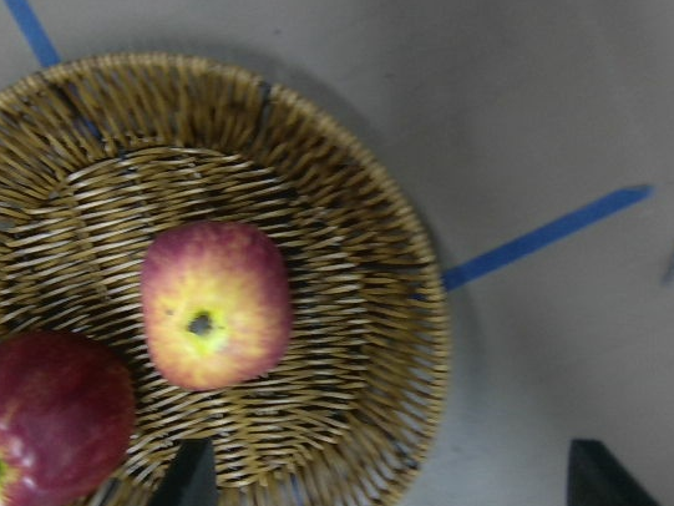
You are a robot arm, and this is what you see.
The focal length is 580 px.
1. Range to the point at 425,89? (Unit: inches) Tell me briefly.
The point at 425,89 appears at a camera distance of 10.6 in.
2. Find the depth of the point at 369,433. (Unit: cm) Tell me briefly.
The point at 369,433 lies at roughly 28.6 cm from the camera.
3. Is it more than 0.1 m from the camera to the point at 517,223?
Yep.
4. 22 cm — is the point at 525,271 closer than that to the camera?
Nope.
